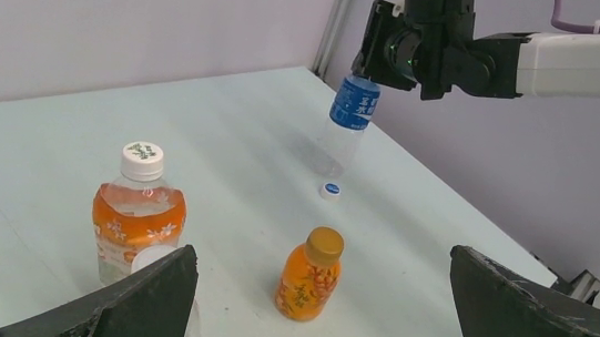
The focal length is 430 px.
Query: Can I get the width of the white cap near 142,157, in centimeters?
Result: Just about 2.9 cm.
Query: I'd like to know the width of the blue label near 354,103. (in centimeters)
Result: I'd estimate 5.7 cm.
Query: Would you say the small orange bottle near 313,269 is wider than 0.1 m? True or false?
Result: false
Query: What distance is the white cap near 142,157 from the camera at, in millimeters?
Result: I'd estimate 316 mm.
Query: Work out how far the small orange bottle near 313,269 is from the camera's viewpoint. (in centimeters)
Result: Close to 46.6 cm.
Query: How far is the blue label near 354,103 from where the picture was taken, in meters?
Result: Estimated at 0.620 m.
